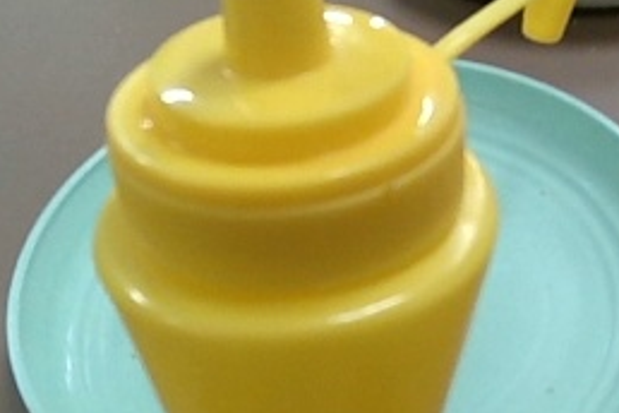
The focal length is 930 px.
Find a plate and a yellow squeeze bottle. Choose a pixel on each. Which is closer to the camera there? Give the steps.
Plate: at (584, 313), depth ≈ 27.5 cm
Yellow squeeze bottle: at (296, 229), depth ≈ 8.3 cm
Comparison: 8.3 < 27.5
Closer to the camera: yellow squeeze bottle
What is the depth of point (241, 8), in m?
0.08
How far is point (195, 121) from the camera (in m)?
0.08
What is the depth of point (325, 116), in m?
0.08
